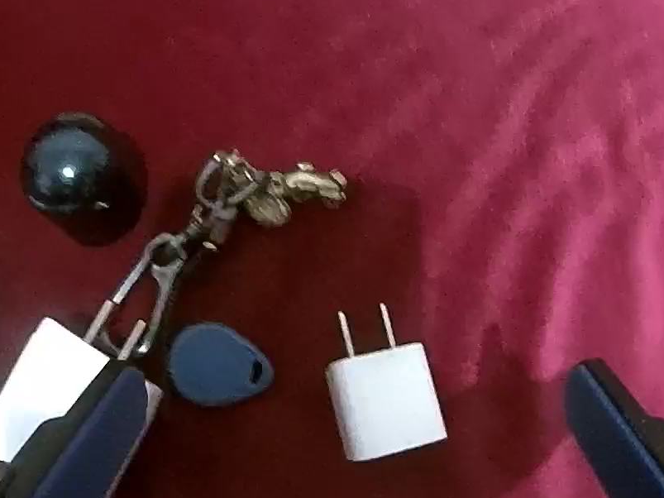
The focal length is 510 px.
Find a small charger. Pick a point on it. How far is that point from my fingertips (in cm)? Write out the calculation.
Where the fingertips would meet: pixel (365, 355), depth ≈ 12.9 cm
Small charger: pixel (384, 395), depth ≈ 13.3 cm
Forward = object depth − fingertip depth = 13.3 − 12.9 = 0.4 cm
Right of the fingertips ≈ 0.5 cm
Down from the fingertips ≈ 1.3 cm
Distance = √(forward² + right² + down²) = √(0.4² + 0.5² + 1.3²) = 1.4 cm
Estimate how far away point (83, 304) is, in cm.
15.5
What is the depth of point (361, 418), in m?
0.130
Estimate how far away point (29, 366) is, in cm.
12.2
